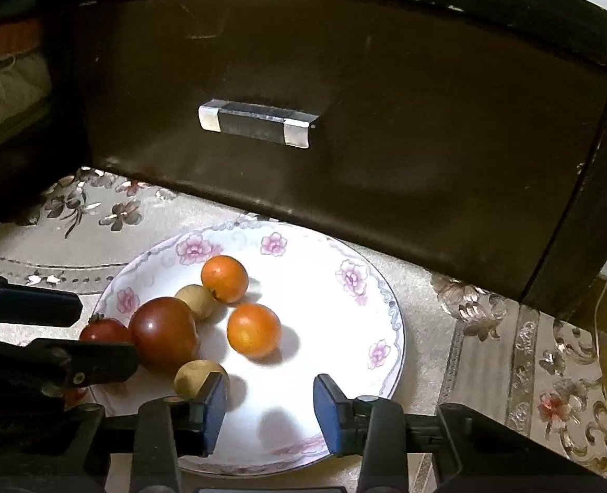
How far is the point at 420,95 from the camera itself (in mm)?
218

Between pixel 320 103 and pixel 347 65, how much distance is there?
0.034 metres

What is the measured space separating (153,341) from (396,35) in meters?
0.220

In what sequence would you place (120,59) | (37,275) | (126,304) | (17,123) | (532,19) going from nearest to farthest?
(532,19), (126,304), (37,275), (120,59), (17,123)

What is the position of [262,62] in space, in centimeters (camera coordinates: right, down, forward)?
(-2.6, -12.9, 24.7)

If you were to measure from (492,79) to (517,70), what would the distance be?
0.68 inches

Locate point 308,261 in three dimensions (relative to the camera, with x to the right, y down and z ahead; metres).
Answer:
(0.004, 0.010, 0.262)

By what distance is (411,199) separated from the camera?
26.1 cm

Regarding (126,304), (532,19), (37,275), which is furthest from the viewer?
(37,275)

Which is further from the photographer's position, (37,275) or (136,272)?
(37,275)

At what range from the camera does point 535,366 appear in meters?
0.222

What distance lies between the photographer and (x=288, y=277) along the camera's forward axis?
0.261m

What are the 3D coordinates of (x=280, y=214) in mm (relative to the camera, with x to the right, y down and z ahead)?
(-19, -27, 318)

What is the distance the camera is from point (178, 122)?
1.004ft

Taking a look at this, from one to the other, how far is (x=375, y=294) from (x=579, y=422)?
165 mm

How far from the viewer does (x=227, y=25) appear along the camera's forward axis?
9.37 inches

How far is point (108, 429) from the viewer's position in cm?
7.5

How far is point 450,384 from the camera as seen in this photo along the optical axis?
0.212 m

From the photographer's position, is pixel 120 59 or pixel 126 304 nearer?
pixel 126 304

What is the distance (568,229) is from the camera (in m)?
0.214

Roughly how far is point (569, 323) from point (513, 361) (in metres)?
0.076

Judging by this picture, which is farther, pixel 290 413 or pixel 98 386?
pixel 290 413

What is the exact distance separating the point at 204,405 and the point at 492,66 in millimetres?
222
